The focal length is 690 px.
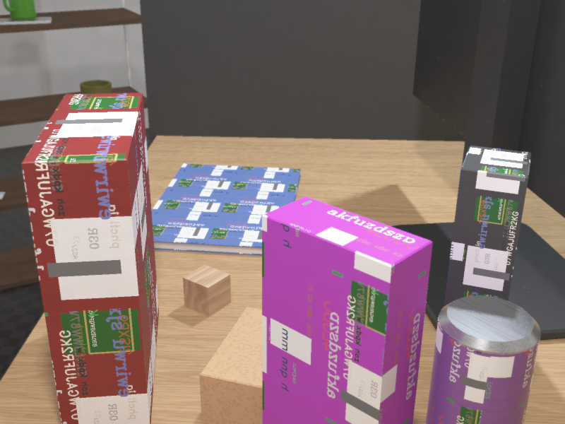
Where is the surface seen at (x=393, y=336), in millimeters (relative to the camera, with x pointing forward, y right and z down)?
(359, 58, 64)

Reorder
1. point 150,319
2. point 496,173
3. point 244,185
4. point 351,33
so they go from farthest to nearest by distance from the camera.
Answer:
point 351,33
point 244,185
point 150,319
point 496,173

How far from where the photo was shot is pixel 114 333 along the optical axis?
446 mm

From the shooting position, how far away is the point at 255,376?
17.99 inches

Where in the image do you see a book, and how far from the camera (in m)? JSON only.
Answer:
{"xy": [220, 208], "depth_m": 0.807}

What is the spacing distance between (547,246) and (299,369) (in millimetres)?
417

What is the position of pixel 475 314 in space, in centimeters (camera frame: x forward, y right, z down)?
(37.4, 10.4, 5.5)

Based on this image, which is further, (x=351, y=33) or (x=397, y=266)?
(x=351, y=33)

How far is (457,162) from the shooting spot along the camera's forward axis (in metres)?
0.983

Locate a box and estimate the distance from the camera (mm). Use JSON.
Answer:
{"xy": [96, 256], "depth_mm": 423}

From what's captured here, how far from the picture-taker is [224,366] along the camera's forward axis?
0.466 m

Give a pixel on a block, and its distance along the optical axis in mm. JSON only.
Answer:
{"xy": [207, 290], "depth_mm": 603}

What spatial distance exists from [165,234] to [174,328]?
167 mm

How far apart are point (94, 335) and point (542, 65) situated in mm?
398

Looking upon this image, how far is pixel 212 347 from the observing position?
1.877 feet

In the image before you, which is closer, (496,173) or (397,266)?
(397,266)

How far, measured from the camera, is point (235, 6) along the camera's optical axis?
1.000 m

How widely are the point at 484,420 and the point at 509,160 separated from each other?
6.05 inches

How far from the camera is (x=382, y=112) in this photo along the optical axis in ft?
3.467

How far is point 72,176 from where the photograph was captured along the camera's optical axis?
0.400m
